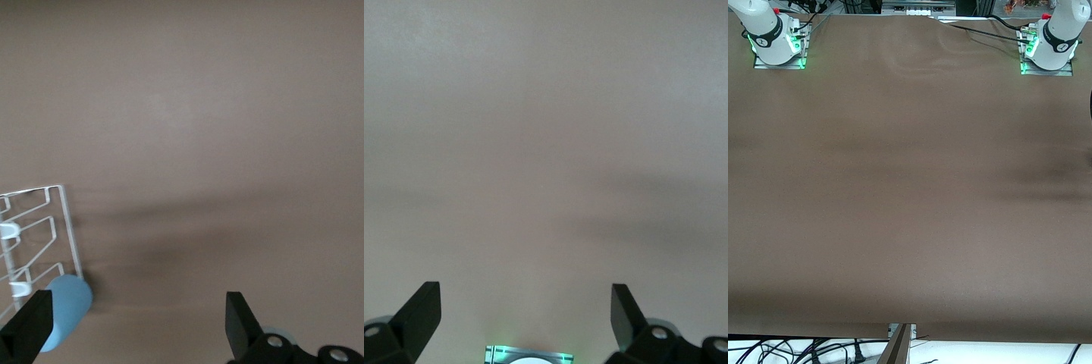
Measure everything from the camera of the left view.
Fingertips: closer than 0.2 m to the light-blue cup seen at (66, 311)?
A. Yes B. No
B
